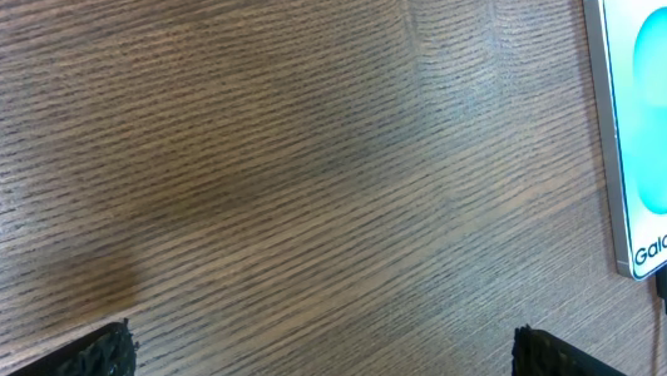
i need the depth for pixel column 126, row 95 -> 10.4 cm
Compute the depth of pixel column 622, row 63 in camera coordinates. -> 17.0 cm
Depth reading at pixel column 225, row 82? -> 11.3 cm
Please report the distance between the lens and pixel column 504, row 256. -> 16.5 cm
